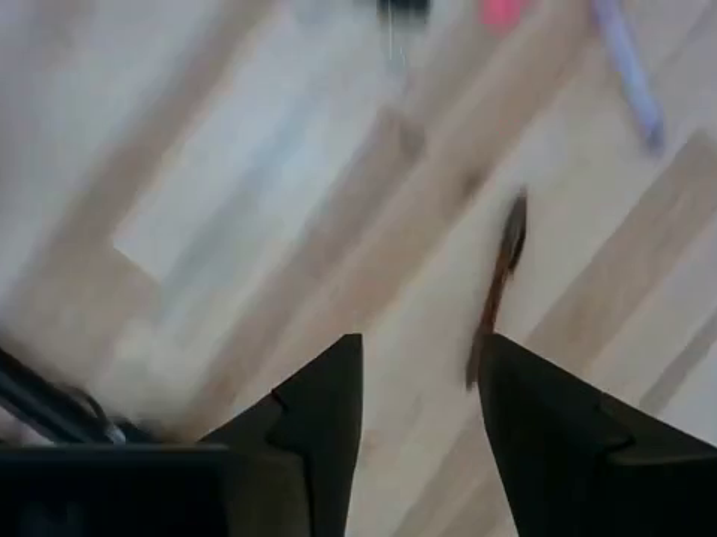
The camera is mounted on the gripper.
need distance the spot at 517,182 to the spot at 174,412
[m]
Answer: 0.281 m.
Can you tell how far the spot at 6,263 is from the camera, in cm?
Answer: 33.2 cm.
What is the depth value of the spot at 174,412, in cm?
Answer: 33.8 cm.
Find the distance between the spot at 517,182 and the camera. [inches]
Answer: 12.4 in.
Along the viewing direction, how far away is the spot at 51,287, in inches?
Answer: 13.1 in.
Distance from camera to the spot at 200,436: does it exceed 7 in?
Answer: Yes.
